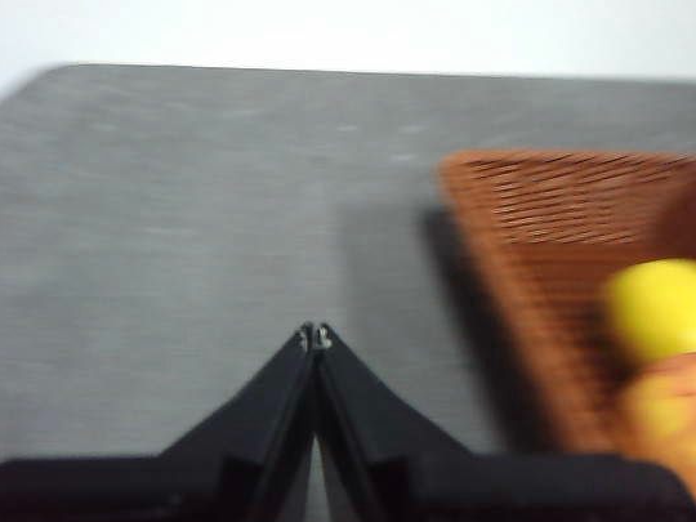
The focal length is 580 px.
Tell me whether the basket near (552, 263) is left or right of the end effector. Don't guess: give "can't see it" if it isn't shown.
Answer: Right
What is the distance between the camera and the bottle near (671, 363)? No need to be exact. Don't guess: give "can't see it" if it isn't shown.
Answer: can't see it
